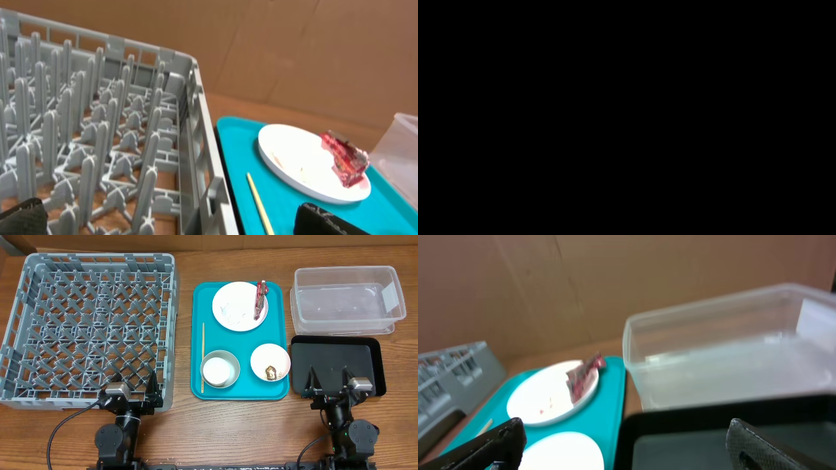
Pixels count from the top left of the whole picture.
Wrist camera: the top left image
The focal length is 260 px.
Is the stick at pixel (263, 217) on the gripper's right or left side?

Right

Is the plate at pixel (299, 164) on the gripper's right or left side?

Right

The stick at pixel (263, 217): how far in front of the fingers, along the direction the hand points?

Approx. 0.17 metres

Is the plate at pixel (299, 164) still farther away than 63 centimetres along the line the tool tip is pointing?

Nope

